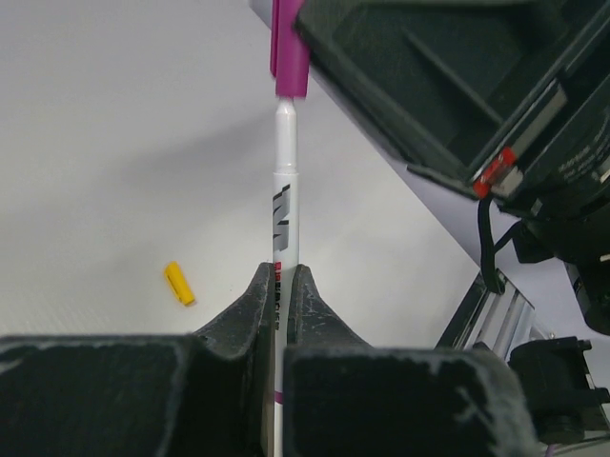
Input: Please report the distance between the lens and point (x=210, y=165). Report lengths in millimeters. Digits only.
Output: 442
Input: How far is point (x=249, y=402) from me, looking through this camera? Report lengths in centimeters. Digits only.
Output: 5.4
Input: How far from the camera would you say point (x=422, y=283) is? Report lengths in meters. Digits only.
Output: 0.538
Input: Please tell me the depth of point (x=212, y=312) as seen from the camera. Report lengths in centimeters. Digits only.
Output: 34.7
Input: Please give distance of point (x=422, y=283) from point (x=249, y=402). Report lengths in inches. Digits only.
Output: 20.4
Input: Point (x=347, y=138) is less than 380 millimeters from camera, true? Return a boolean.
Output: false
